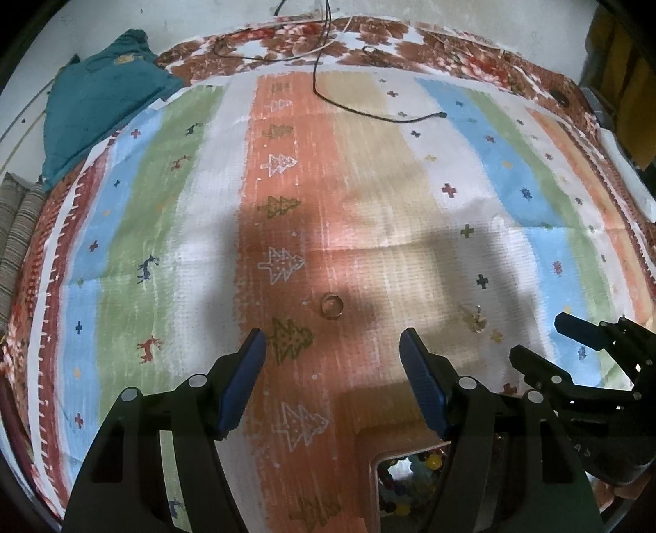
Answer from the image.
Does pixel x=238, y=103 appear deeper in the image than pixel x=516, y=381? (Y/N) Answer: Y
Work out how far pixel x=381, y=332 is from pixel x=338, y=294. Answer: 48 millimeters
Which would the camera see as farther away: pixel x=338, y=294 or pixel x=216, y=174? Answer: Pixel x=216, y=174
